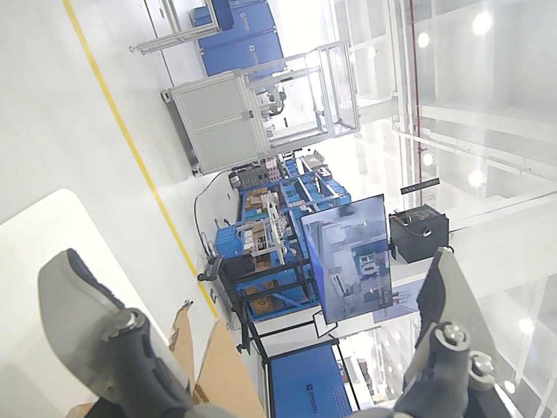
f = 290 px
Give me the width of the large screen, please.
1: 78 cm
2: 161 cm

1

How far is the aluminium-framed enclosure from me, looking through this camera?
1: 207 cm
2: 304 cm
3: 140 cm

2

Please estimate how far the large screen located at [350, 260] lies from the aluminium-framed enclosure located at [218, 120].
1: 1325 cm
2: 705 cm
3: 199 cm
4: 375 cm

3

